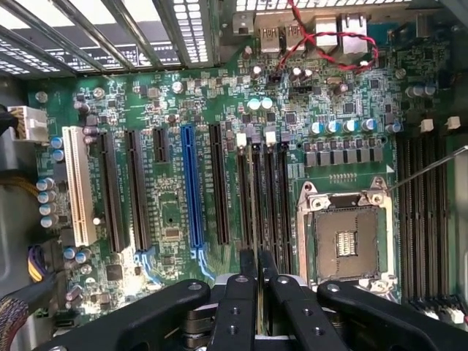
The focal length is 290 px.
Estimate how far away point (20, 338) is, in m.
0.204
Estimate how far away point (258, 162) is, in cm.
21.7
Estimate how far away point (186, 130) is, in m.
0.210
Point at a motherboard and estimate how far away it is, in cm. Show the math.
Pixel: (179, 170)
Opposite edges: (46, 190), (397, 165)
Size in pixels = sqrt((397 - 46)^2 + (190 - 165)^2) = 352 px
Real size: about 27.0 cm
Depth = focal length * real size / size in pixels = 290 * 27.0 / 352 = 22.2 cm
